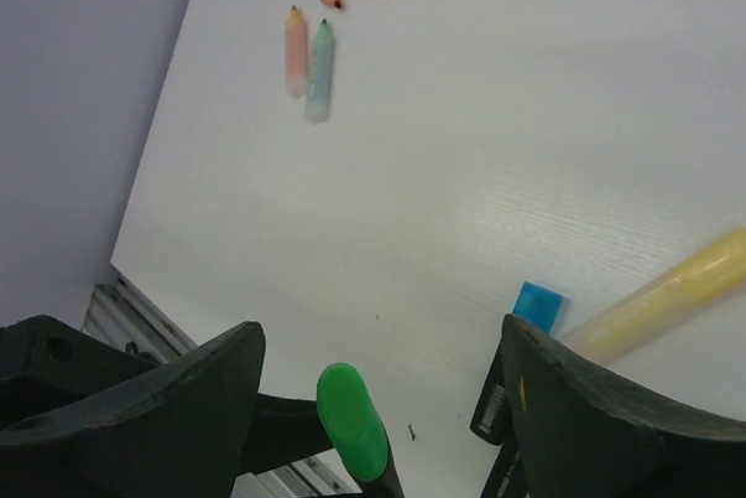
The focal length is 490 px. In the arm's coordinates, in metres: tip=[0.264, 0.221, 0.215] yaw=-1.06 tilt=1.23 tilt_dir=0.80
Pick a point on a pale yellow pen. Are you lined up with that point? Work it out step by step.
Pale yellow pen: at (737, 257)
Spot straight below the gripper: (585, 358)
Error right in the picture ~ 0.084 m
Error up in the picture ~ 0.042 m
Picture right, in the arm's axes = (cos(yaw), sin(yaw)) = (cos(-1.06), sin(-1.06)) = (0.489, -0.872)
Picture up, in the arm's axes = (-sin(yaw), cos(yaw)) = (0.872, 0.489)
Move = error right * picture right + error up * picture up = 0.084 * (0.489, -0.872) + 0.042 * (0.872, 0.489) = (0.078, -0.053) m
New position = tip + move = (0.264, 0.221) + (0.078, -0.053) = (0.342, 0.168) m
Length of the move = sqrt(0.078**2 + (-0.053)**2) = 0.094 m
Lined up (within 0.02 m)? 0.094 >= 0.02, so no
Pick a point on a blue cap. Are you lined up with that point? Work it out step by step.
Blue cap: at (537, 305)
Spot straight below the gripper: (585, 358)
Error right in the picture ~ -0.021 m
Error up in the picture ~ 0.032 m
Picture right, in the arm's axes = (cos(yaw), sin(yaw)) = (cos(-1.06), sin(-1.06)) = (0.489, -0.872)
Picture up, in the arm's axes = (-sin(yaw), cos(yaw)) = (0.872, 0.489)
Move = error right * picture right + error up * picture up = -0.021 * (0.489, -0.872) + 0.032 * (0.872, 0.489) = (0.018, 0.034) m
New position = tip + move = (0.264, 0.221) + (0.018, 0.034) = (0.282, 0.255) m
Length of the move = sqrt(0.018**2 + 0.034**2) = 0.038 m
Lined up (within 0.02 m)? 0.038 >= 0.02, so no
